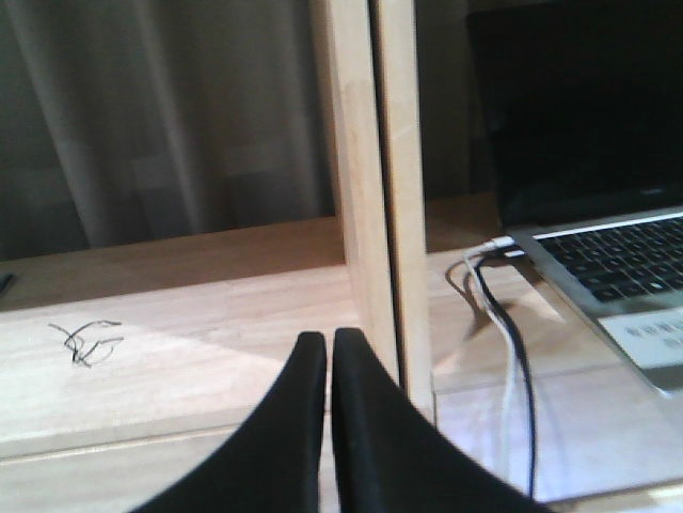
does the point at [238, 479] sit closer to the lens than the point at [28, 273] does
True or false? True.
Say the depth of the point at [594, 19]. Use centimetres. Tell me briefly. Somewhere near 52.5 centimeters.
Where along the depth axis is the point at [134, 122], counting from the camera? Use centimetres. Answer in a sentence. It's roughly 64.4 centimeters from the lens.
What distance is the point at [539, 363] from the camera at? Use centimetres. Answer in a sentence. It's about 37.4 centimeters away.
